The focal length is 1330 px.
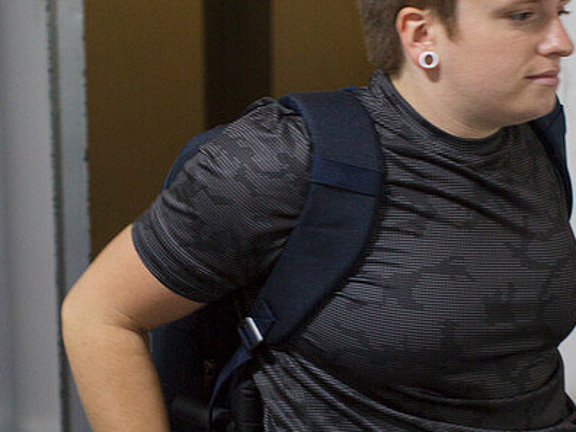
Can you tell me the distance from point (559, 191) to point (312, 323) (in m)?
0.30

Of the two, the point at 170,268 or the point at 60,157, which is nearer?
the point at 170,268

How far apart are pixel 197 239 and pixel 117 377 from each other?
15 cm

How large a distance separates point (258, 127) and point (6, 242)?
1.45 metres

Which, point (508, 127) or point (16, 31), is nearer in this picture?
point (508, 127)

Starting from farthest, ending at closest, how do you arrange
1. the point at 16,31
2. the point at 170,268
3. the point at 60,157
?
1. the point at 16,31
2. the point at 60,157
3. the point at 170,268

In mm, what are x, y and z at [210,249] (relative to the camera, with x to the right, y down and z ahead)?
(-68, 29, 1163)

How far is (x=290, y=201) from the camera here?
3.79 ft

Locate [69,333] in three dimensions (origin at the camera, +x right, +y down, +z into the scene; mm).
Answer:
(-196, 105, 1191)

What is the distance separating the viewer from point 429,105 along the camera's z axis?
1.20 m

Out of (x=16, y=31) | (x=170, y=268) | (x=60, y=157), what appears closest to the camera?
(x=170, y=268)

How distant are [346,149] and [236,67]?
1.28 meters

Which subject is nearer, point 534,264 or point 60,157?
point 534,264

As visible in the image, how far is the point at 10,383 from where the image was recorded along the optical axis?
8.46 feet

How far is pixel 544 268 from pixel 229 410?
1.05ft

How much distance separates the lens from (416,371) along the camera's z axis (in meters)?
1.18

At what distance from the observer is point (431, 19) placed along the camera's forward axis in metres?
1.18

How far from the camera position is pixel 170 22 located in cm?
239

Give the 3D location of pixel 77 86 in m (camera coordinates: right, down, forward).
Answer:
(-0.27, -0.17, 1.71)

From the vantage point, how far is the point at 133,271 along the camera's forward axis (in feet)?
3.87

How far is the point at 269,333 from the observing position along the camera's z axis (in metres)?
1.18

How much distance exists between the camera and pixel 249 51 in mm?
2413

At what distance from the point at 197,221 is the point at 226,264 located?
46 mm
